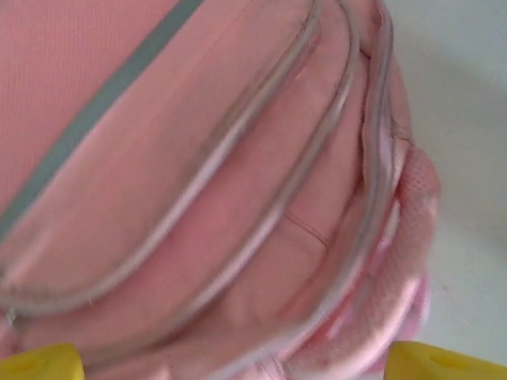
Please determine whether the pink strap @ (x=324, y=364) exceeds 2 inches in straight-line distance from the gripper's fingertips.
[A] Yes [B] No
A
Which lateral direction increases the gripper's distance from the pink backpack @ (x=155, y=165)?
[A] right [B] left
A
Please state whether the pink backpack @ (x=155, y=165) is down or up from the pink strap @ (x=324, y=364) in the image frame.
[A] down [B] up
B
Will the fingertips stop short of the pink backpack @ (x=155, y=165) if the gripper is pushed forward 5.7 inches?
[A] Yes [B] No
B
